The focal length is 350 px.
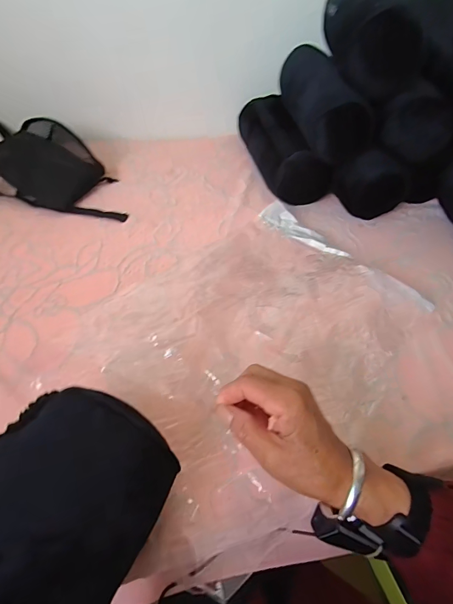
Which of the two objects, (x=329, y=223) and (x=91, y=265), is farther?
(x=329, y=223)

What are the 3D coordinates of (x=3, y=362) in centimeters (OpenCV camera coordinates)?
(-26.5, 7.1, 42.1)

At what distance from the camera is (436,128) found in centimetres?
58.3

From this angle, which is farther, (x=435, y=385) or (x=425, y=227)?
(x=425, y=227)

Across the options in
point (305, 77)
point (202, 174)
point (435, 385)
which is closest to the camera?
point (435, 385)

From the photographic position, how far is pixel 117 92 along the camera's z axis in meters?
0.98

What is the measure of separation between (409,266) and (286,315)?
301 mm

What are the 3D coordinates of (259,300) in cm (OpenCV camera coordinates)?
(4.2, -0.2, 45.9)

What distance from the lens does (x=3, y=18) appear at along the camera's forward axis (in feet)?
2.63

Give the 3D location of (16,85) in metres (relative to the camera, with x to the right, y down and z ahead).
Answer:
(-0.516, -0.531, 0.870)

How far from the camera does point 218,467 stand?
0.35m

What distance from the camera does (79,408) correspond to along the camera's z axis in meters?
0.27

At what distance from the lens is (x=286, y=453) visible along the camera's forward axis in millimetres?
263

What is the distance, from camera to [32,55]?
85.9 cm

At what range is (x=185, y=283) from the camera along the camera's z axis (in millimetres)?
432

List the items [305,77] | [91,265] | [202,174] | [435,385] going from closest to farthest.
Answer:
[435,385] → [91,265] → [305,77] → [202,174]

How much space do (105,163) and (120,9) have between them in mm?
488

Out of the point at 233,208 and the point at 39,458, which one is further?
the point at 233,208

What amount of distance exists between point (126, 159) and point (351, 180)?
463 millimetres

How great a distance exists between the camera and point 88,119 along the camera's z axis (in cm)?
97.1

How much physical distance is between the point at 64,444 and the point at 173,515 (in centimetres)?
13.7

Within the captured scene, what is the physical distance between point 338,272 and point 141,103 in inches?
33.08

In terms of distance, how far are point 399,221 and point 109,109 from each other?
81.8 centimetres
